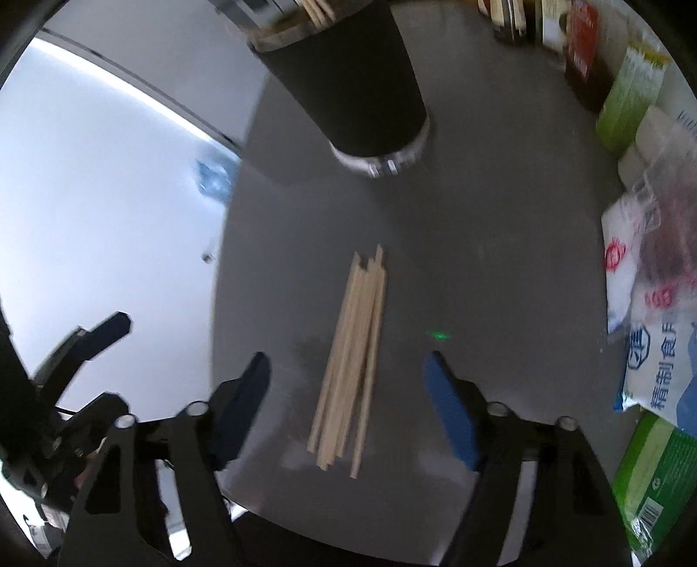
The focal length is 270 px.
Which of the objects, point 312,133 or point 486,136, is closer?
point 486,136

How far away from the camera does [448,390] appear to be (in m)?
0.087

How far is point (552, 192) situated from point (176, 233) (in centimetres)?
157.4

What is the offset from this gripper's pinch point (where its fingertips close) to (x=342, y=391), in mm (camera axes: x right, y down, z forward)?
(-4, 53, 95)

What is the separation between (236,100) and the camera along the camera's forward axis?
1082 millimetres

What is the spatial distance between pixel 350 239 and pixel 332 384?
134 millimetres

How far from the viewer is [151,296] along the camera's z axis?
1.126m

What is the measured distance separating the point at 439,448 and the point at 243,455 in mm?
228

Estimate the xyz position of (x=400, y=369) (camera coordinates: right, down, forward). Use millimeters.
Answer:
(45, 66, 210)

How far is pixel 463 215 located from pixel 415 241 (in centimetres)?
4.9

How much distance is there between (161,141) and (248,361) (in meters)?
1.488

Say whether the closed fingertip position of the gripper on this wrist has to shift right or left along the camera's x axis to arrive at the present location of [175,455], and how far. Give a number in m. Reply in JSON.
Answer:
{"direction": "left", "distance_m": 0.049}

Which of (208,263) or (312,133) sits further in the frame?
(208,263)

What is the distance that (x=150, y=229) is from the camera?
3.605 feet

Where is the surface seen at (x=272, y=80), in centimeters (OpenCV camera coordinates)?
(-13.7, -39.0, 37.3)

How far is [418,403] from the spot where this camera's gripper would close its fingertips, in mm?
107

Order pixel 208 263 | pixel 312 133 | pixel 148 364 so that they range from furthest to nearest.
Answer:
pixel 208 263 > pixel 148 364 > pixel 312 133

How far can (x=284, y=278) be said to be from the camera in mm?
273

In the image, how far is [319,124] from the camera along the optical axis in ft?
0.687

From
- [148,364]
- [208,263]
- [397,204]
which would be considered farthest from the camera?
[208,263]

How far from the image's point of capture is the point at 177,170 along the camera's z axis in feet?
3.900

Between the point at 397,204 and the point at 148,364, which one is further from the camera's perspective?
the point at 148,364

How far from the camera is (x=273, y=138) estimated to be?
0.326 m

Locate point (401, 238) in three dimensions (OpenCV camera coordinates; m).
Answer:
(0.049, -0.044, 0.228)

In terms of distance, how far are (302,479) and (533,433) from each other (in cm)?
25.0

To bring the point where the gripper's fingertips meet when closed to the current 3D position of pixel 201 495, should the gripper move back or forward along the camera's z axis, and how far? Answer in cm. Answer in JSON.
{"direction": "back", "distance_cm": 8.6}

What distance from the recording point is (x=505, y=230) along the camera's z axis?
19.1 cm
